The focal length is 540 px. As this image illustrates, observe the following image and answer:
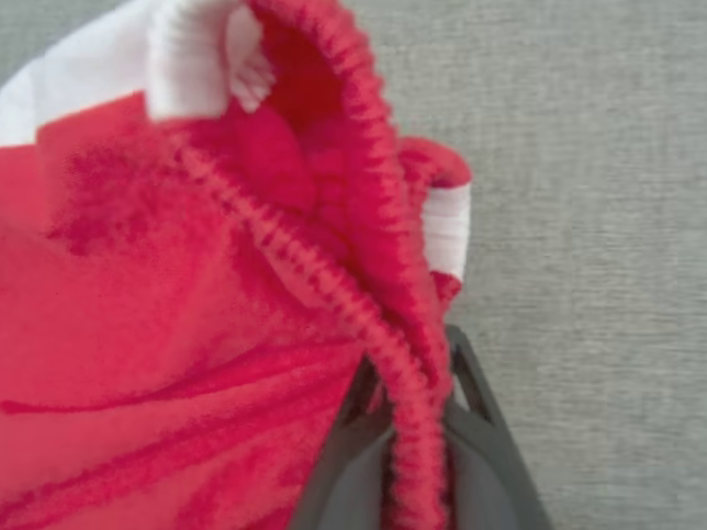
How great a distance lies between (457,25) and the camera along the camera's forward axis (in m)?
0.163

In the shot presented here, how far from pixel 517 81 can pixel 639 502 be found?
11.6cm

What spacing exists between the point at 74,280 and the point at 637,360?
0.152 m

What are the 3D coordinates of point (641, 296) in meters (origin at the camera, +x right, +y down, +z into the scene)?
(0.073, 0.008, 0.131)

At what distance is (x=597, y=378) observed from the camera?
0.128m

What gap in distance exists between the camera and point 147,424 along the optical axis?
138 millimetres

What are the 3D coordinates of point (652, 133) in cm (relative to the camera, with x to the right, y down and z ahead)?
(8.1, -3.6, 14.2)

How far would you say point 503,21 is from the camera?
161 millimetres

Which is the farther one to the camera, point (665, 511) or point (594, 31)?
point (594, 31)

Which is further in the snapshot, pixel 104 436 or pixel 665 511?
pixel 104 436

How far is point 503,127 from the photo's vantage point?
151 millimetres

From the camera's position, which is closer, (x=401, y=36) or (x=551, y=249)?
(x=551, y=249)

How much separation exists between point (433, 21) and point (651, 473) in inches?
5.49

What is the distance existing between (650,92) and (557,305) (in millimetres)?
66

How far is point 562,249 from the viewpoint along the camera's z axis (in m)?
0.138

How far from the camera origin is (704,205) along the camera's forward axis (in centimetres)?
13.4

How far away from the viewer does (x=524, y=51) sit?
156mm

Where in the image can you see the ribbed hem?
(352,301)
